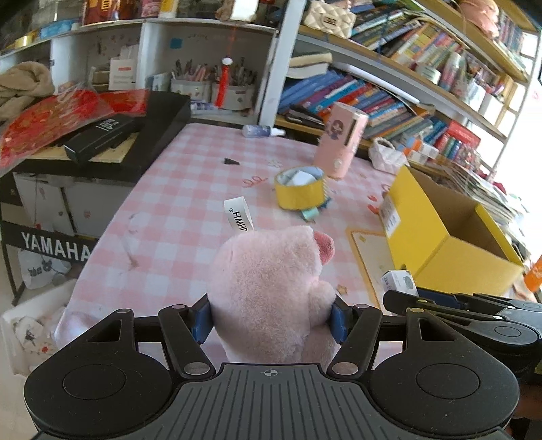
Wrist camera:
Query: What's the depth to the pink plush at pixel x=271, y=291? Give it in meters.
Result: 0.110 meters
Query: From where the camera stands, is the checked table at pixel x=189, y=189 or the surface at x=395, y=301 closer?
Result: the surface at x=395, y=301
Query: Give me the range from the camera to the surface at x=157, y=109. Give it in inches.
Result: 20.9 inches
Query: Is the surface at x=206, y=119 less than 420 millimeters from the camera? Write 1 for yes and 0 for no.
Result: 0
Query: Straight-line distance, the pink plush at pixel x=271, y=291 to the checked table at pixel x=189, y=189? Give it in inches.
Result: 13.2 inches
